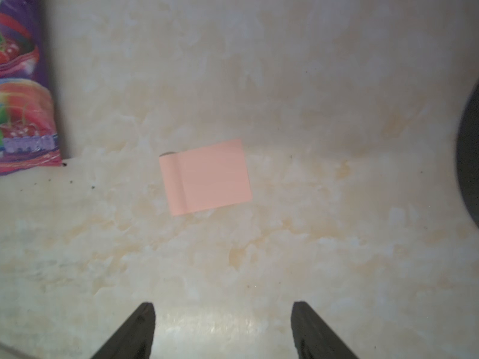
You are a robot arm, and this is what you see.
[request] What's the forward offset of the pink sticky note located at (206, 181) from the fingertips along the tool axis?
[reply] 10.5 centimetres
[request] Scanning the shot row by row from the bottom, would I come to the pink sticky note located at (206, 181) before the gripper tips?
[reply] No
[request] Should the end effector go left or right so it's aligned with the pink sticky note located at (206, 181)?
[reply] Left
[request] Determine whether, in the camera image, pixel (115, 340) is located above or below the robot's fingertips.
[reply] Below
